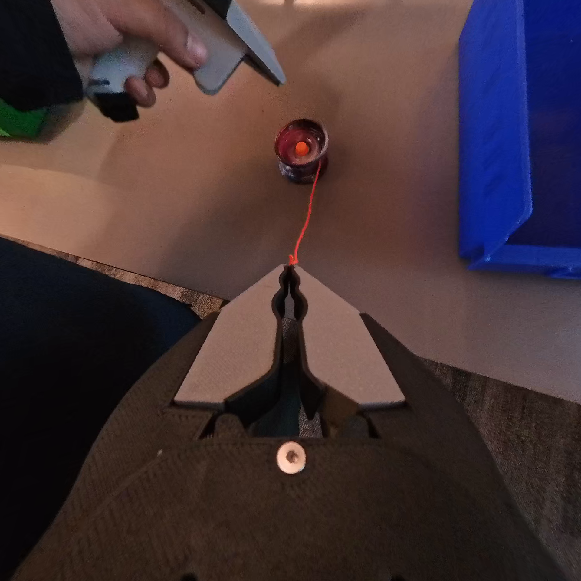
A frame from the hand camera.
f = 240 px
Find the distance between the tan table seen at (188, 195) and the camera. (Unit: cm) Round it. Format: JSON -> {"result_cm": 30}
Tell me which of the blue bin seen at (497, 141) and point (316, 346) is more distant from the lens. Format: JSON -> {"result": "blue bin seen at (497, 141)"}
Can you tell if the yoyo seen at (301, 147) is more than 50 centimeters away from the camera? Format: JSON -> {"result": false}
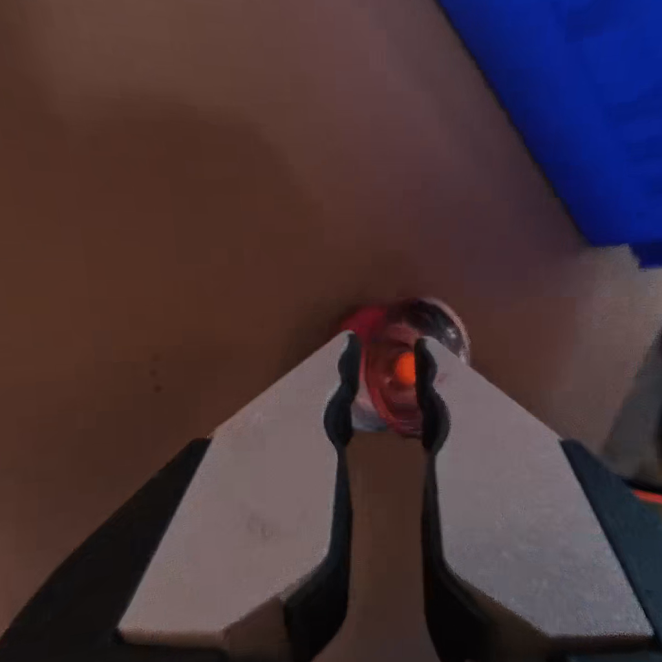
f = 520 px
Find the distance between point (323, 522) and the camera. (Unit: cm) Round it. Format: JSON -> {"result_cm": 8}
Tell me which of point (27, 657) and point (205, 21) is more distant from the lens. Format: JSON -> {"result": "point (205, 21)"}
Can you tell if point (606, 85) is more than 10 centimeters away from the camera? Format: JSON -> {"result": true}
